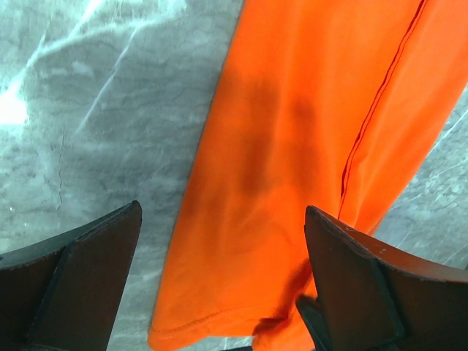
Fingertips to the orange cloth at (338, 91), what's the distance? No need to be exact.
4 in.
